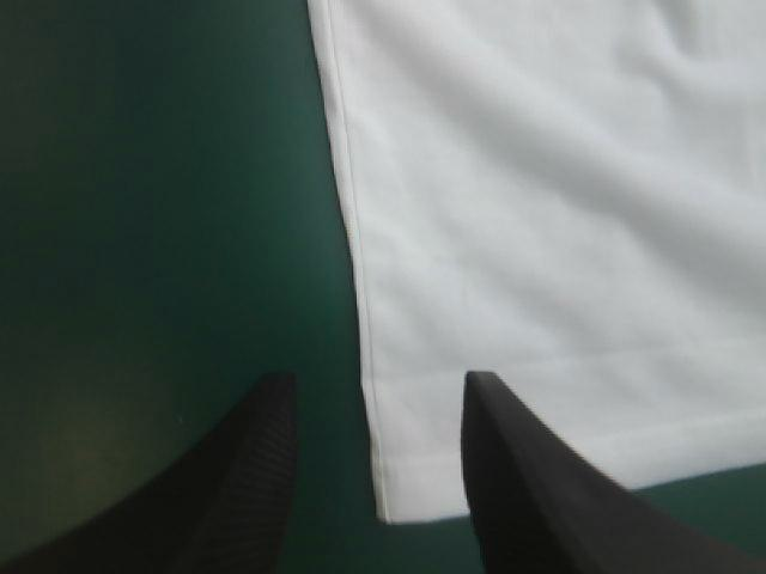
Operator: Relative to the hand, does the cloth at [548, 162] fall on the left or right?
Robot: I'm going with right.
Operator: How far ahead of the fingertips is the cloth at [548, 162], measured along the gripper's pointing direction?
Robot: 4.7 inches along the approach axis.
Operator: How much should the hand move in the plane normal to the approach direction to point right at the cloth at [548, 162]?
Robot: Move 2.5 inches to the right and 1.1 inches up.
